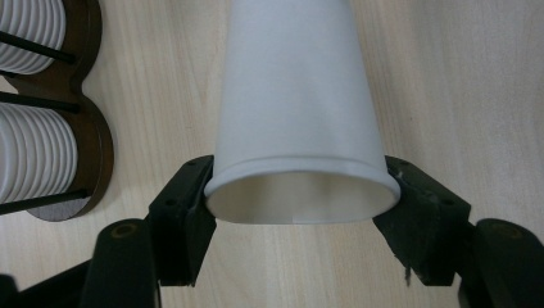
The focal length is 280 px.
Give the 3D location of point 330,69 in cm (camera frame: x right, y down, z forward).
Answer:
(1.5, -2.1, 6.9)

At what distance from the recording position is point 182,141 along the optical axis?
198 millimetres

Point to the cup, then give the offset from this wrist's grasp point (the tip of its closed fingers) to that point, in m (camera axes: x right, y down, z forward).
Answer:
[299, 116], offset (-0.004, -0.015, -0.051)

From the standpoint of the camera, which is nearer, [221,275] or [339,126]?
[339,126]

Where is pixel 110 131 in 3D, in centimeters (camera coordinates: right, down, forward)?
(-12.4, -1.7, 21.4)

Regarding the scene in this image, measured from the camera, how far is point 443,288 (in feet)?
0.514

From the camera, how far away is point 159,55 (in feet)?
0.657

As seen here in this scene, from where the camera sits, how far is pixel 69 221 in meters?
0.228

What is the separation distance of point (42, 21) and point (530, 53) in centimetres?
30.0

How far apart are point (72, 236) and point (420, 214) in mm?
263

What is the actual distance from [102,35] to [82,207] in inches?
5.24

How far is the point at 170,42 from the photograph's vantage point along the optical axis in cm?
19.8

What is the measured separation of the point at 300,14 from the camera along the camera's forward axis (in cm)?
7.5

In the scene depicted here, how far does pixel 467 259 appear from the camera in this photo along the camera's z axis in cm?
6.1

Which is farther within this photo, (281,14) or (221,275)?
(221,275)

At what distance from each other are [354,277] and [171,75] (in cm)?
18.3

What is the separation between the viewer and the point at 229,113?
7.2 centimetres

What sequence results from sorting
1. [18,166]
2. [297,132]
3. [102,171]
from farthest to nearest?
[102,171] > [18,166] > [297,132]
